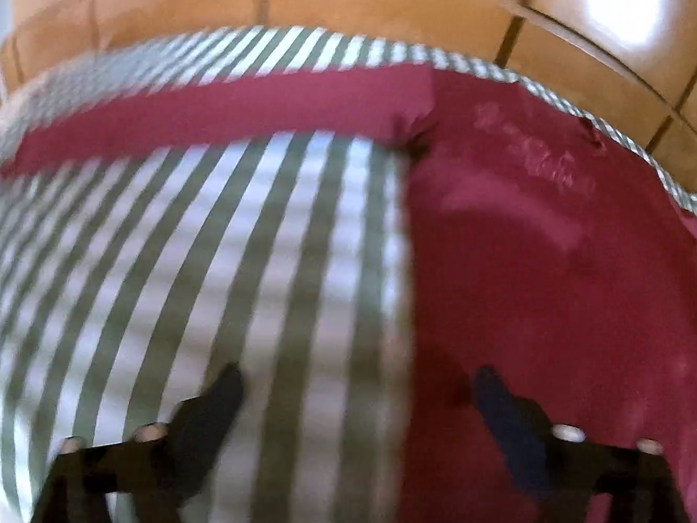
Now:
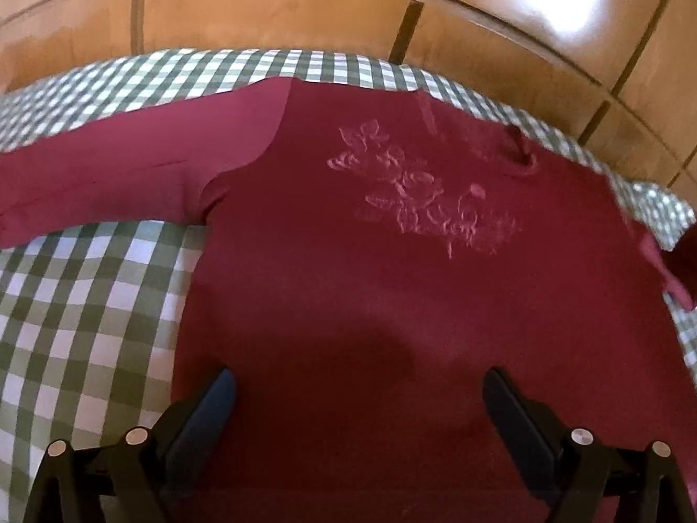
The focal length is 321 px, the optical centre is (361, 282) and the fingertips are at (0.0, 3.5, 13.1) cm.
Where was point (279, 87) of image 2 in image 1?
[422, 71]
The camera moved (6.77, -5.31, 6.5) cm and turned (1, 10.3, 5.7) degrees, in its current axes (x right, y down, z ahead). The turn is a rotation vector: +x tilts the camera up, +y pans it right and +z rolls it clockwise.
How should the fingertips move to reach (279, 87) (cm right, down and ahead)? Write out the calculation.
Match in image 1: (422, 71)
Lens distortion: too large to triangulate
Depth ≈ 23.9 cm
Right of the camera ≈ -7.2 cm
Down from the camera ≈ -17.1 cm
From the fingertips = (right, down, depth) − fingertips = (-7.2, -17.1, 23.9) − (0.0, 3.5, 13.1) = (-7.2, -20.6, 10.8) cm
Is that point where the fingertips would close? no
